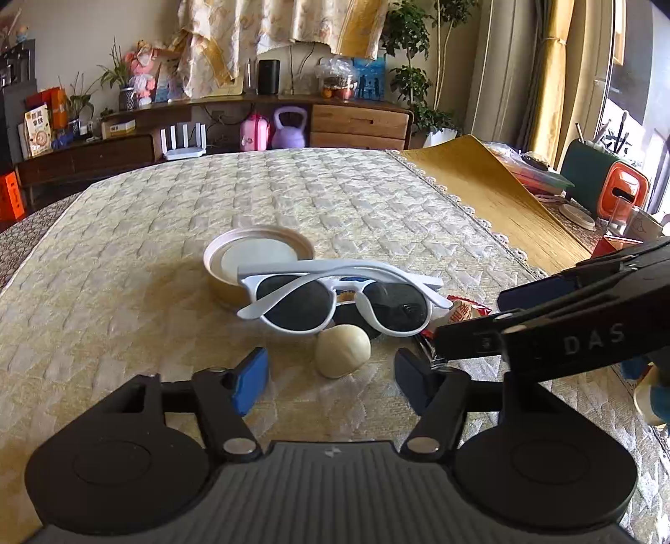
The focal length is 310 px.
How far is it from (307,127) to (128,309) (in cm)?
150.0

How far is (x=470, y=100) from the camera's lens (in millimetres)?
1475

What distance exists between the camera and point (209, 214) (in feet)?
0.987

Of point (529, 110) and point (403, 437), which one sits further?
point (529, 110)

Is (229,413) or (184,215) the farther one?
(184,215)

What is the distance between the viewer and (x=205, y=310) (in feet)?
0.638

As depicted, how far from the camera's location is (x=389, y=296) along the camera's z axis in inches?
7.32

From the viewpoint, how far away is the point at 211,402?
77mm

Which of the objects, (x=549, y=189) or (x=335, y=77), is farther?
(x=335, y=77)

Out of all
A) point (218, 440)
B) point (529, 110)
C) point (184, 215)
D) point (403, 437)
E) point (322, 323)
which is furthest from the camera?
point (529, 110)

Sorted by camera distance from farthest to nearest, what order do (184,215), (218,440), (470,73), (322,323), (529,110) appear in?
(470,73) → (529,110) → (184,215) → (322,323) → (218,440)

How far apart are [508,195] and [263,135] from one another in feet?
4.392

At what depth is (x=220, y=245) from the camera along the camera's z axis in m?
0.219

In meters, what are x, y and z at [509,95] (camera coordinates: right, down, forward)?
(0.962, -0.995, 1.281)

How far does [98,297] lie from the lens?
0.623 ft

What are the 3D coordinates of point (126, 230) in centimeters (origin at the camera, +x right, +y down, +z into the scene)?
(-20.8, -4.9, 26.6)

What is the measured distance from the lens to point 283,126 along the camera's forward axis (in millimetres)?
1468

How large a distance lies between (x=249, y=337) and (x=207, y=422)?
115mm

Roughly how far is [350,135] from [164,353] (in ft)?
5.048

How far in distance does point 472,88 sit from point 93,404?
6.517 ft

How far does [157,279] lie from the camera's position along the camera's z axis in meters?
0.214

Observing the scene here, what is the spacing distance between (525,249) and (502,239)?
30 mm

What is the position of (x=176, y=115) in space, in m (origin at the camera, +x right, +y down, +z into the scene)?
(-0.850, -0.894, 1.397)
